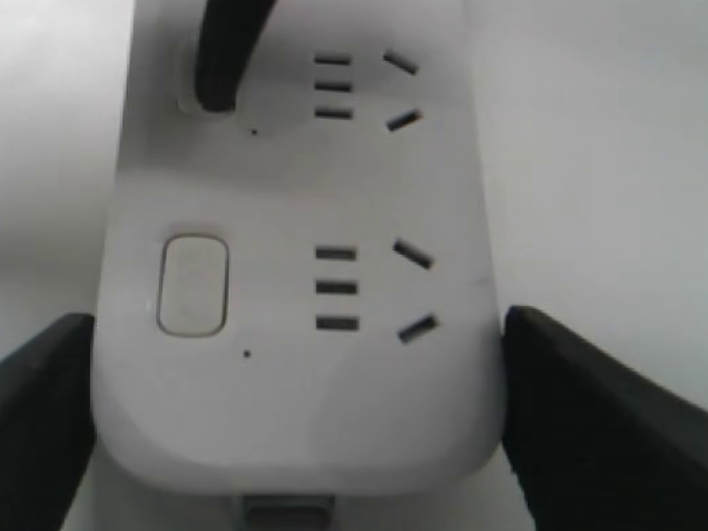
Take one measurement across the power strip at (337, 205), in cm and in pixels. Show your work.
Physical size ~ 6.7 cm
Endpoints: (111, 205), (483, 205)
Apparent size = 483 - 111 = 372 px
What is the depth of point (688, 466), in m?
0.069
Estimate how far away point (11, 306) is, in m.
0.134
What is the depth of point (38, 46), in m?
0.158
